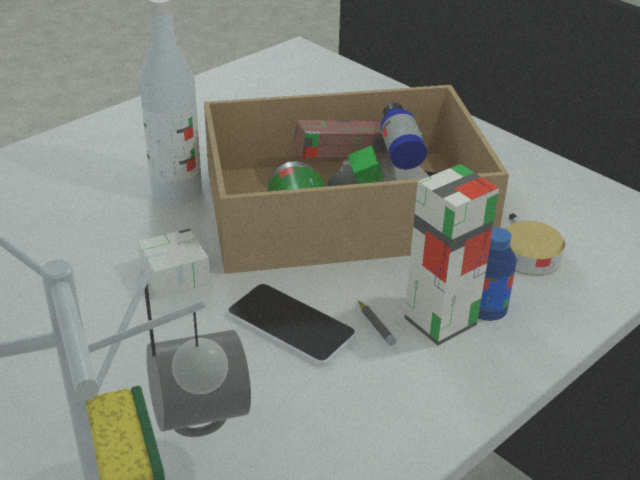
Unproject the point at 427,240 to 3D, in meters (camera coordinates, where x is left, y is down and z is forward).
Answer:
(-0.124, 0.001, 1.052)

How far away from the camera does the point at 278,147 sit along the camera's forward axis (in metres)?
1.410

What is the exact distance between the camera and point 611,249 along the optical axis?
1276 millimetres

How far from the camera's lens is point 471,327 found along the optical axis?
1137 mm

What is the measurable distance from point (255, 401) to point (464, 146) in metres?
0.535

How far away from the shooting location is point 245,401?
0.876 metres

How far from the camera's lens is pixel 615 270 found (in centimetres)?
123.7

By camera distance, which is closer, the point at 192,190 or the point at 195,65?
the point at 192,190

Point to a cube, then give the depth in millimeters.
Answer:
(366, 166), 1295 millimeters

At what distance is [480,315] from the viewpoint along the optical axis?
114.8cm

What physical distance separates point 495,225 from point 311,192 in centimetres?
26.9

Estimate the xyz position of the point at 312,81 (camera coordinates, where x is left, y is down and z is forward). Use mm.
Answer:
(14, -290, 1673)

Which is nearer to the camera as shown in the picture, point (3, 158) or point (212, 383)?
point (212, 383)

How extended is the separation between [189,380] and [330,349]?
41.9 cm

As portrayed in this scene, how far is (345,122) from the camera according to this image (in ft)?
4.429

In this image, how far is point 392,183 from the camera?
1.180 meters

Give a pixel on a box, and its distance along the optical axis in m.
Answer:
[449,252], 1.026 m

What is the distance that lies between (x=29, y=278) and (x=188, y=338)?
403 mm

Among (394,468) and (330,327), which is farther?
(330,327)
